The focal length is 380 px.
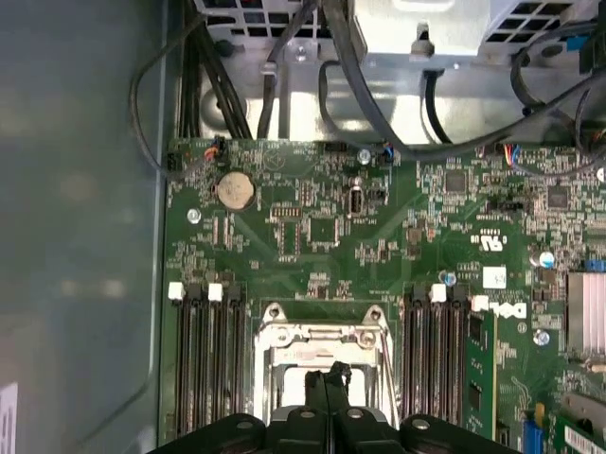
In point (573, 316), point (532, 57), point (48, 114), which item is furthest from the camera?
point (532, 57)

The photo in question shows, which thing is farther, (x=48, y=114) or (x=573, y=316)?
(x=573, y=316)

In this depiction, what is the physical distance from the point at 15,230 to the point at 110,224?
5.3cm

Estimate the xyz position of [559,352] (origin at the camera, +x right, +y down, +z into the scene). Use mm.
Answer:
(144, 67, 208)

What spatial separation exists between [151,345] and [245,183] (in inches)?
3.99

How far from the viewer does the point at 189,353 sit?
0.206 m

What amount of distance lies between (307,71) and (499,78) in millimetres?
118

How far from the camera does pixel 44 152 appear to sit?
11.6 cm

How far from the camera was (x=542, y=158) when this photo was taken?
8.34 inches

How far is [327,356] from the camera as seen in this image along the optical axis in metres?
0.202

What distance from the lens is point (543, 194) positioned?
21.1 cm

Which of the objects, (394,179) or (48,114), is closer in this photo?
(48,114)

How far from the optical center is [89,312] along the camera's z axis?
0.472ft

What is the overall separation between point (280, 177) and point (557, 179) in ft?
0.516

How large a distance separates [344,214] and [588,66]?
0.131m

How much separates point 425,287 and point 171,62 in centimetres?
19.0

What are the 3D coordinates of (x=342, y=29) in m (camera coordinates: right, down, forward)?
(0.015, -0.077, 0.141)

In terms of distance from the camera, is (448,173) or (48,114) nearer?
(48,114)

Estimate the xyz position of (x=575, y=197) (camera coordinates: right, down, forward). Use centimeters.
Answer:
(15.5, -2.0, 21.1)

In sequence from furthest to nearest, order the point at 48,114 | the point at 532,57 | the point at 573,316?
the point at 532,57 > the point at 573,316 > the point at 48,114

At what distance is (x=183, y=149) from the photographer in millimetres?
213

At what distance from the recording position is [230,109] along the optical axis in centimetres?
22.5

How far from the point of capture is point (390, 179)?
0.696 ft
